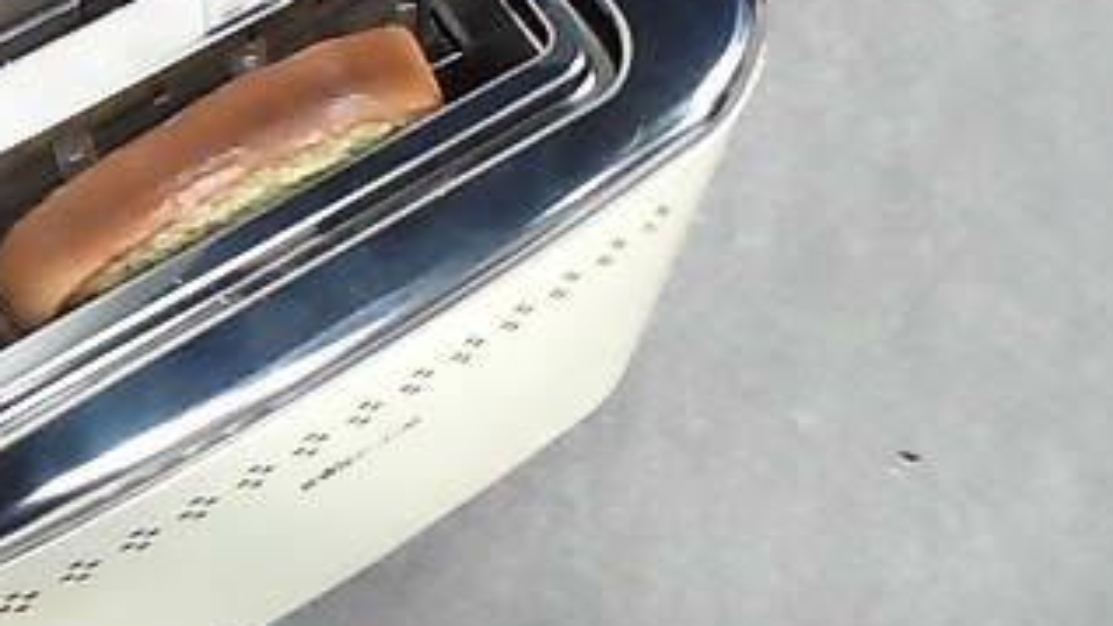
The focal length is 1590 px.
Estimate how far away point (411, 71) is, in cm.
32.0
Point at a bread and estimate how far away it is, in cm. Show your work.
Position in the image: (281, 124)
Edges: (174, 118), (230, 223)
Size in the image = √((230 - 174)² + (223 - 118)²) = 119 px
Real size ≈ 2.2 cm
Depth = focal length · real size / size in the image = 1590 · 2.2 / 119 = 29.4 cm
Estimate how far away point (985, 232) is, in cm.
52.8
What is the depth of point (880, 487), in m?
0.497
